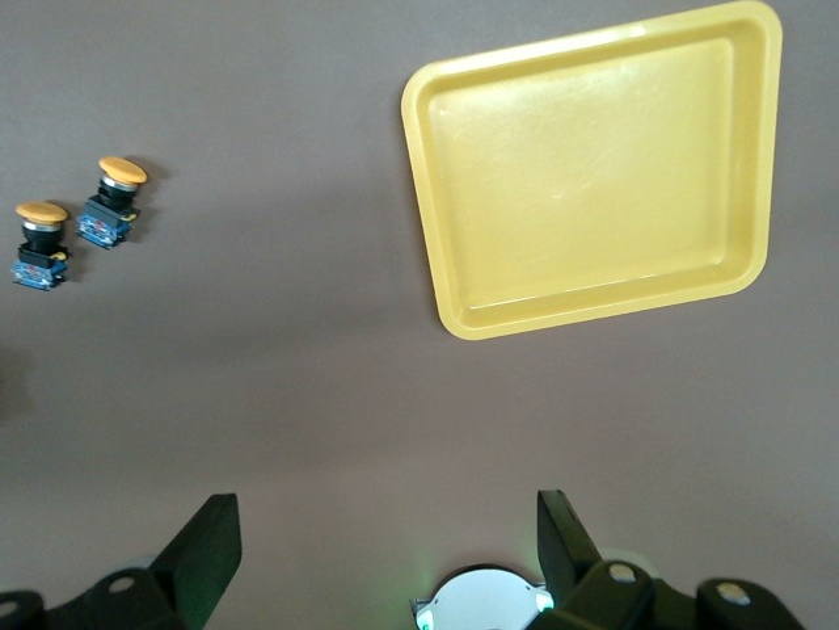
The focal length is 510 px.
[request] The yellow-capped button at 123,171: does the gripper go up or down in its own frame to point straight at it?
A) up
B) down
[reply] A)
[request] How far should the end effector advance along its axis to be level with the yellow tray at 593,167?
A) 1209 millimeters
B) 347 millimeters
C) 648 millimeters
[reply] B)
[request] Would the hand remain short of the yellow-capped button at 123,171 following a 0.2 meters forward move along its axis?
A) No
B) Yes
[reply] B)
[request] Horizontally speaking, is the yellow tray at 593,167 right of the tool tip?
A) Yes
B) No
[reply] A)
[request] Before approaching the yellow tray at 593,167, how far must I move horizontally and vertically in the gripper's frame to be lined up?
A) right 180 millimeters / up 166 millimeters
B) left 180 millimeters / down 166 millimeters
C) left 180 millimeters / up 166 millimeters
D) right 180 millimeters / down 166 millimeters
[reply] A)
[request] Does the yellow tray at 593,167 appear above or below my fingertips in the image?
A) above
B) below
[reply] A)
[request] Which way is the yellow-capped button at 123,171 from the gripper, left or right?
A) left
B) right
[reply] A)
